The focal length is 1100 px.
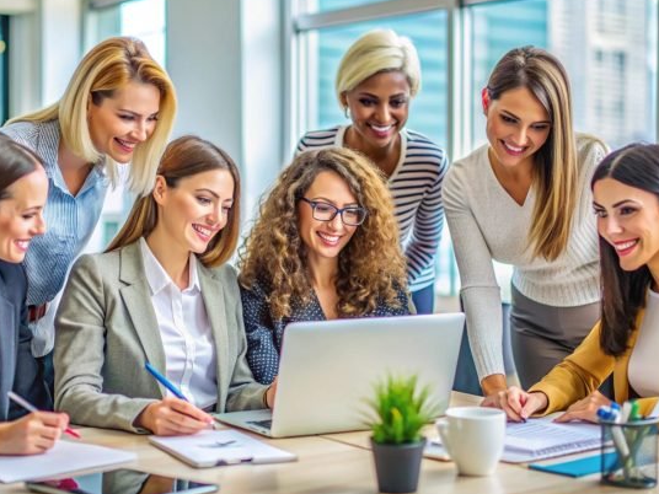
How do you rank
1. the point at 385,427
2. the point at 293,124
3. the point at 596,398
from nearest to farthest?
the point at 385,427, the point at 596,398, the point at 293,124

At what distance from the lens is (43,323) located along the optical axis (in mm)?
2721

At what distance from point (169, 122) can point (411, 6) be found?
1.80 metres

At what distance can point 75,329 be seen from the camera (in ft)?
7.15

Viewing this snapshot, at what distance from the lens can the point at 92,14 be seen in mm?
5842

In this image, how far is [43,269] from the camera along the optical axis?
8.67ft

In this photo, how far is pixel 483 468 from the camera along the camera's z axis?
1.72 m

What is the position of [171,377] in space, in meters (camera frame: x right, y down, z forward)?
(-0.33, 0.27, 2.27)

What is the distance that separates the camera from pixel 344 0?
15.0 feet

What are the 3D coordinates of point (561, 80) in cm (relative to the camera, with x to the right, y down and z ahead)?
(53, -38, 253)

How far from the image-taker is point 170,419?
6.43ft

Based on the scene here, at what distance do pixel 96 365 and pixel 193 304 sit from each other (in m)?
0.27

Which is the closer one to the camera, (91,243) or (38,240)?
(38,240)

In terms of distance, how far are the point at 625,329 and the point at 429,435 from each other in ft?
1.71

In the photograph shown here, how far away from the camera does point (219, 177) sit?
7.76ft

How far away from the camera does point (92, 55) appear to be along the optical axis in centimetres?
254

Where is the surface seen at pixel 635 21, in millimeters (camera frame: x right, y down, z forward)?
(950, -702, 3446)

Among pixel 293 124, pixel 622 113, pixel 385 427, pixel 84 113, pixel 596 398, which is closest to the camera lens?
pixel 385 427

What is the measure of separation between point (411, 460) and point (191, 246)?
887 millimetres

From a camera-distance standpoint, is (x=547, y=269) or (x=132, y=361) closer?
(x=132, y=361)

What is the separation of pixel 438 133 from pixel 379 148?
1.13m

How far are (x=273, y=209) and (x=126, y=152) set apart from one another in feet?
1.27

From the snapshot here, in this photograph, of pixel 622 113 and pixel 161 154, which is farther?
pixel 622 113
